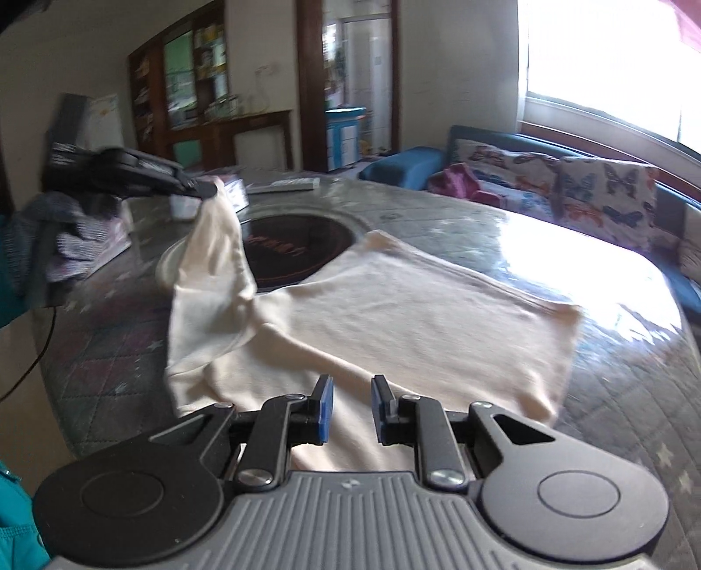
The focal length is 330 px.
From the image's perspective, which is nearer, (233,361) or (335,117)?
(233,361)

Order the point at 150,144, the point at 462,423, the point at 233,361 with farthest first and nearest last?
the point at 150,144 > the point at 233,361 > the point at 462,423

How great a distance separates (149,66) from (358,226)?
4.87m

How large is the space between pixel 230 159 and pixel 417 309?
111.83 inches

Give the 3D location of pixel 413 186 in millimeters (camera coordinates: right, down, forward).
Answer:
(300, -551, 1420)

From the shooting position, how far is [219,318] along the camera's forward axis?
1.006 feet

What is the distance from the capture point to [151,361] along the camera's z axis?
265 millimetres

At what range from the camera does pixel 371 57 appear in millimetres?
3604

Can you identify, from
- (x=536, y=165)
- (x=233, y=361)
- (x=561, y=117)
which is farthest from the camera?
(x=561, y=117)

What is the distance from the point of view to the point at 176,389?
0.748 ft

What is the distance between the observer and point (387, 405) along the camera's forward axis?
102 millimetres

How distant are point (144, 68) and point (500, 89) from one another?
458.4 centimetres

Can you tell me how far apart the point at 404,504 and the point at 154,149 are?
5035 millimetres

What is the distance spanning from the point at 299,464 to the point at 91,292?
1.347 ft

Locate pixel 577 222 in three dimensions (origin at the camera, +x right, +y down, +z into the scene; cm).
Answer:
(123.3, -44.8, 140.3)

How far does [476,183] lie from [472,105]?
27.12 inches

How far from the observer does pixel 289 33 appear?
6.416 ft

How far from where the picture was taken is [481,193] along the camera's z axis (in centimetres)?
138.6

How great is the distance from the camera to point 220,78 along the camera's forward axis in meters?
2.76

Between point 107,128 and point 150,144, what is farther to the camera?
point 150,144

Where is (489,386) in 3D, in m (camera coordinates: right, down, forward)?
(0.106, 0.062, 0.226)

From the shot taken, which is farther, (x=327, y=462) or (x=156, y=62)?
(x=156, y=62)

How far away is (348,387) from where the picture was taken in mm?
230
